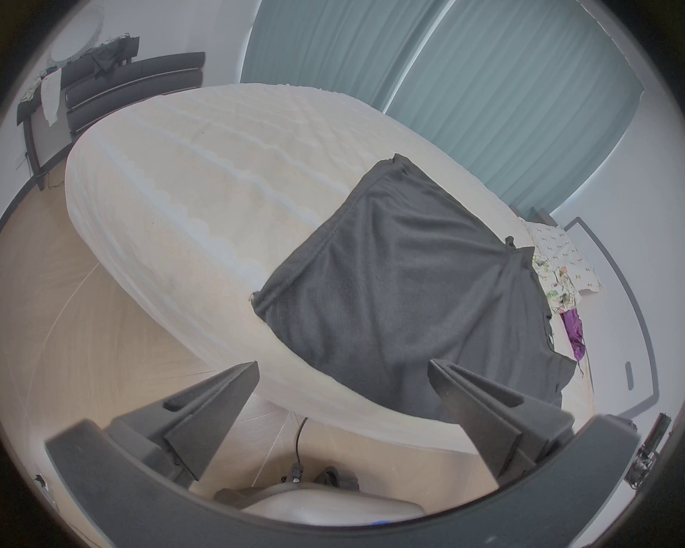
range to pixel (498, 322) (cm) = 19
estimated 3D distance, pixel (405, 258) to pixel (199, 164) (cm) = 24
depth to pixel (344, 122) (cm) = 41
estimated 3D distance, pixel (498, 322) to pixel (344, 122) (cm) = 56
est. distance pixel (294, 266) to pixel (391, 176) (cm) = 23
